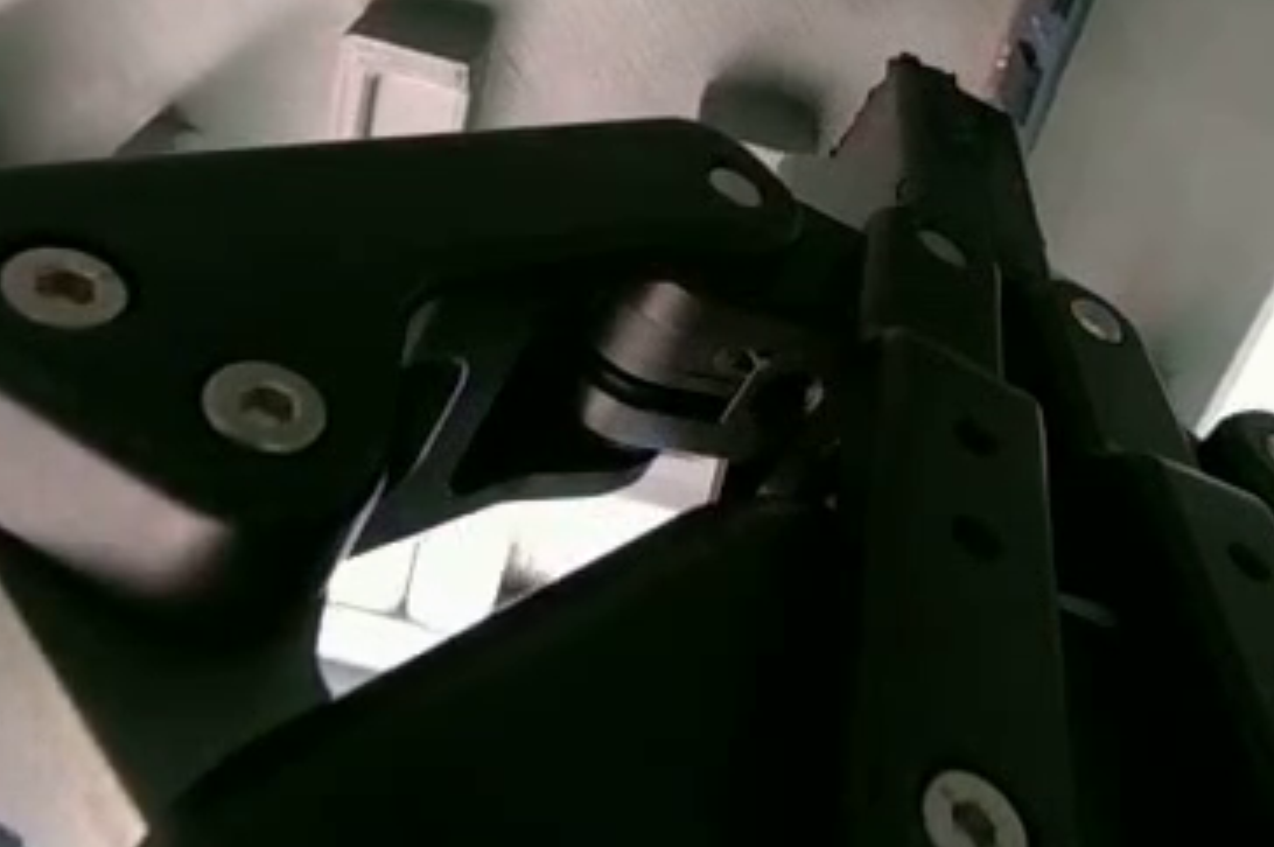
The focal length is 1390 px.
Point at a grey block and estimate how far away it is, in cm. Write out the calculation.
Position in the image: (414, 43)
Endpoints: (339, 55), (469, 84)
Span in pixels = √((469 - 339)² + (84 - 55)²) = 133 px
True span ≈ 1.7 cm
Depth = focal length · true span / span in pixels = 1390 · 1.7 / 133 = 17.8 cm
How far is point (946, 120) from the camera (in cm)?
15.5
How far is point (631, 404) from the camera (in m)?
0.112
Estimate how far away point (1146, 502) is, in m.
0.102
